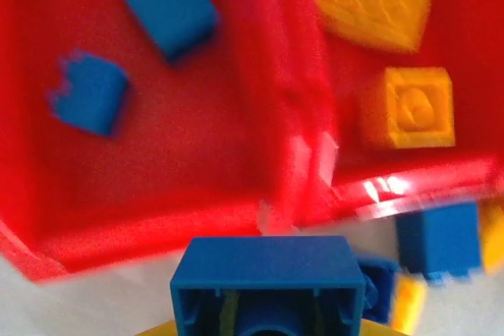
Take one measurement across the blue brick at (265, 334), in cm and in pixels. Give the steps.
True span: about 3.0 cm
Edge pixels: (178, 334), (357, 334)
Span in pixels = 357 - 178 = 179 px
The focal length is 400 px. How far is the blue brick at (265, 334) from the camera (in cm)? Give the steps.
Distance = focal length * true span / span in pixels = 400 * 3.0 / 179 = 6.7 cm
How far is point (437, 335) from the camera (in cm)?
24.1
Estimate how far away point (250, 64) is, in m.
0.18
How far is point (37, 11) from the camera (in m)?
0.20
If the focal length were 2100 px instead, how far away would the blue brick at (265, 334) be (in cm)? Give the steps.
Distance = focal length * true span / span in pixels = 2100 * 3.0 / 179 = 35.2 cm
